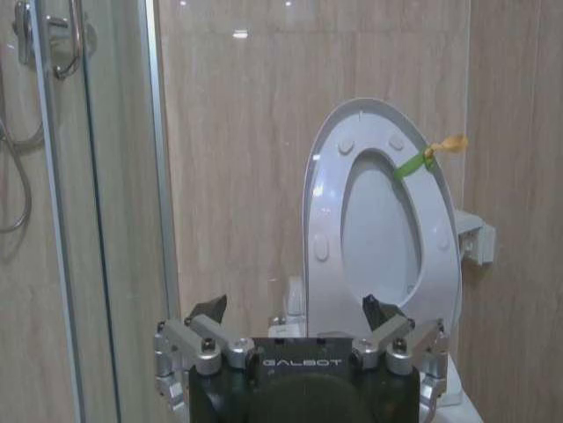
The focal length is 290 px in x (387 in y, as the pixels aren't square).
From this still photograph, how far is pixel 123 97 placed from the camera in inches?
31.14

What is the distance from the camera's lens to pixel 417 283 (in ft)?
2.27

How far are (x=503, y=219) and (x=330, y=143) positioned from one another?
632 mm

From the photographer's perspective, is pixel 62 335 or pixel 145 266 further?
pixel 62 335

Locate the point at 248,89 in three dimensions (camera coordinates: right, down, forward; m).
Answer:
(-0.112, -0.320, 0.964)

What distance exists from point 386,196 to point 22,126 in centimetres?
114.5

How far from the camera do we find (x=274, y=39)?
950 millimetres

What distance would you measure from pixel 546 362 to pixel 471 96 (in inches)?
26.47

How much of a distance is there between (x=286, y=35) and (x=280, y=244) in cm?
53.3

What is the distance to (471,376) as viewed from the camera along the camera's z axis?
1063mm

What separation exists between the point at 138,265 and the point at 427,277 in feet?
2.57

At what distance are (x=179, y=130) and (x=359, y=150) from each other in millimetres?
601

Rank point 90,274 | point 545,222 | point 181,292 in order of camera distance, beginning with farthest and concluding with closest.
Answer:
point 181,292, point 90,274, point 545,222

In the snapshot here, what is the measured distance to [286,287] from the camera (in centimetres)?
103.1

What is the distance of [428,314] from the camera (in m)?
0.68

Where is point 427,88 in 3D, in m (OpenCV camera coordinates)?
(0.528, -0.344, 1.018)

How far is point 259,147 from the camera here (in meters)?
0.99

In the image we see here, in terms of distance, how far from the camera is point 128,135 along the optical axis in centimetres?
81.3

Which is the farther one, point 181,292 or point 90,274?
point 181,292

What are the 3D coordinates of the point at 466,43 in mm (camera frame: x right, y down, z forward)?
(664, -463, 1007)

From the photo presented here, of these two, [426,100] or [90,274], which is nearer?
[90,274]

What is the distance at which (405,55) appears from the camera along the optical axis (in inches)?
39.15

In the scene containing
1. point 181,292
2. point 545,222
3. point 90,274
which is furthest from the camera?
point 181,292
